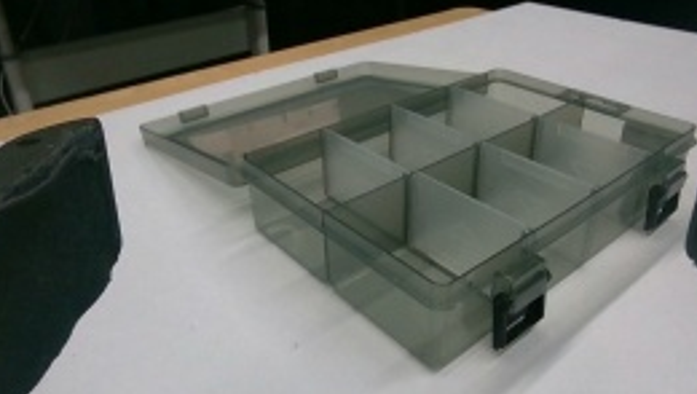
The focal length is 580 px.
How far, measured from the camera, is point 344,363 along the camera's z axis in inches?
8.67

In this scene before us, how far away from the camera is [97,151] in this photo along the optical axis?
0.289ft

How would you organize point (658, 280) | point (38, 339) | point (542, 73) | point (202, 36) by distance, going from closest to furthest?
point (38, 339), point (658, 280), point (542, 73), point (202, 36)

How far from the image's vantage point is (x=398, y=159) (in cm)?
33.9

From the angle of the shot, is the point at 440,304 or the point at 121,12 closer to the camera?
the point at 440,304

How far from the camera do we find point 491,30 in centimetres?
62.3

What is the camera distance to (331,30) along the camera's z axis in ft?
8.634

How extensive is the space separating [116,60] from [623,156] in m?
1.759

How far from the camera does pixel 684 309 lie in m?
0.238

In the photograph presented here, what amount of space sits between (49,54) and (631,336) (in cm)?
177.9

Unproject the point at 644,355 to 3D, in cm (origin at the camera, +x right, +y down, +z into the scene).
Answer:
(11.1, 5.9, 21.7)

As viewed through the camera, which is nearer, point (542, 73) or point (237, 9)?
point (542, 73)

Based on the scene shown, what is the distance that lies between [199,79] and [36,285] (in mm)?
506

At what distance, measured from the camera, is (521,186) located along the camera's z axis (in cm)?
27.4

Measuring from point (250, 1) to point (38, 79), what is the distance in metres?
0.673

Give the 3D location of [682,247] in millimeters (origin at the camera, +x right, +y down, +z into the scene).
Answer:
(159, 24, 274)

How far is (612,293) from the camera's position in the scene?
24.8 cm

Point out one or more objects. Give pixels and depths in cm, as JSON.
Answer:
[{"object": "box", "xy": [465, 205], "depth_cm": 23.9}]
